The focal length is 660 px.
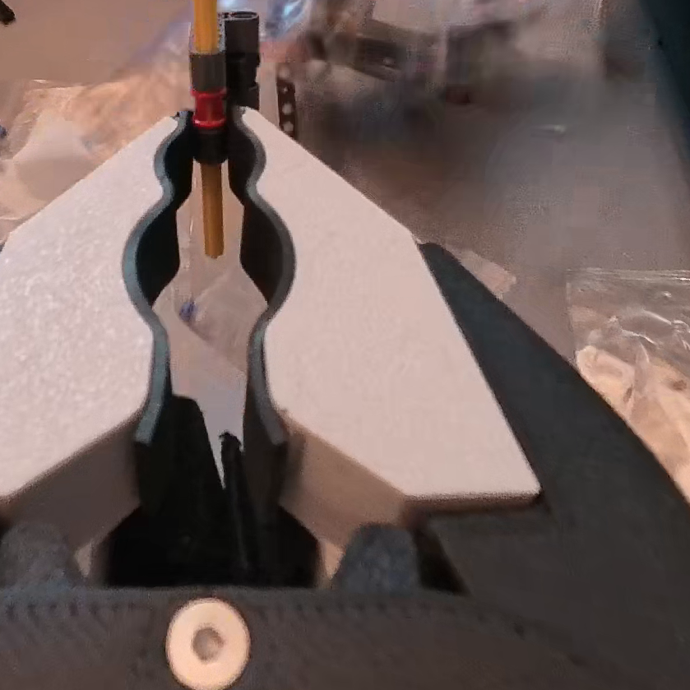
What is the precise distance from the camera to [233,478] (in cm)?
25.2

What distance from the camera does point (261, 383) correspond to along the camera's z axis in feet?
0.252

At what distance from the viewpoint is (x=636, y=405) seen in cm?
27.0

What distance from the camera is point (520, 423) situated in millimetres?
79

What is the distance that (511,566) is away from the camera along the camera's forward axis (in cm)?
6.8

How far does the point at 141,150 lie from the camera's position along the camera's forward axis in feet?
0.349

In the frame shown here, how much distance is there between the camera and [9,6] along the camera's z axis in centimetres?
32.4

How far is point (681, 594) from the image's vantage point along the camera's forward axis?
6.9cm

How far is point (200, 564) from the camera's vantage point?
0.240m
